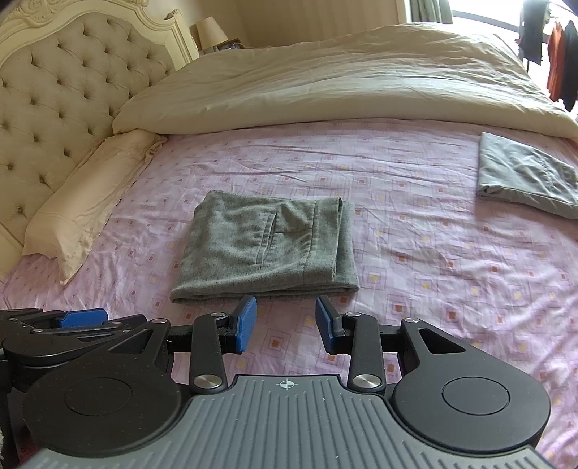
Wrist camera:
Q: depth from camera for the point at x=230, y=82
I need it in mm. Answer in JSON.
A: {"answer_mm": 1006}
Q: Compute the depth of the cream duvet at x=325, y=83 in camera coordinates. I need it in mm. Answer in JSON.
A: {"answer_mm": 768}
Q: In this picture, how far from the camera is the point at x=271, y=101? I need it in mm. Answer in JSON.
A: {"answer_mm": 763}
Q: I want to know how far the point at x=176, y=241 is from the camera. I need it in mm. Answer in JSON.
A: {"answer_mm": 556}
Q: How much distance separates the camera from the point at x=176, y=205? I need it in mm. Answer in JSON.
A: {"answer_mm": 642}
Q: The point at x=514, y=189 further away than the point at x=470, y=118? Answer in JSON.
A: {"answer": false}
